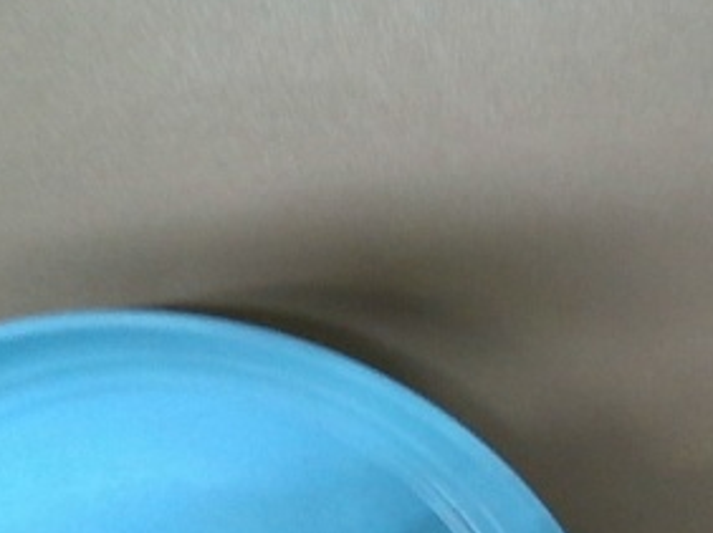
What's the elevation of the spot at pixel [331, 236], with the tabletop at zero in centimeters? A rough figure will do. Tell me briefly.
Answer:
It's 0cm up.
